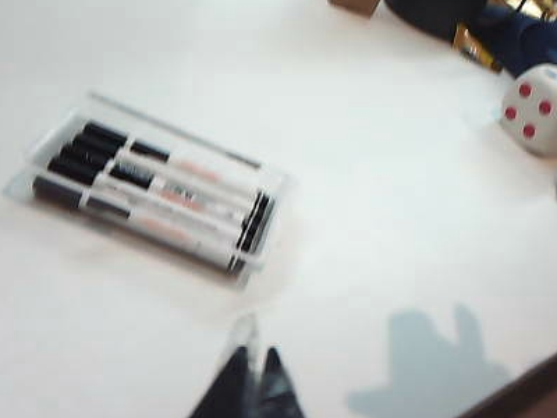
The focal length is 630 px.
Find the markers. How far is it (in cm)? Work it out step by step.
Position in the image: (152, 186)
Opposite edges: (44, 141), (271, 229)
Size in the image = sqrt((271 - 44)^2 + (229 - 141)^2) = 243 px
Actual size: about 16.8 cm
Distance from the camera = focal length * actual size / size in the image = 630 * 16.8 / 243 = 43.6 cm
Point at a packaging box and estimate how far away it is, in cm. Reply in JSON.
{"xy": [67, 149], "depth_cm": 42.8}
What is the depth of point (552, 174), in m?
0.708
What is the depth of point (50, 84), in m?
0.503
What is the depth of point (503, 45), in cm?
92.0
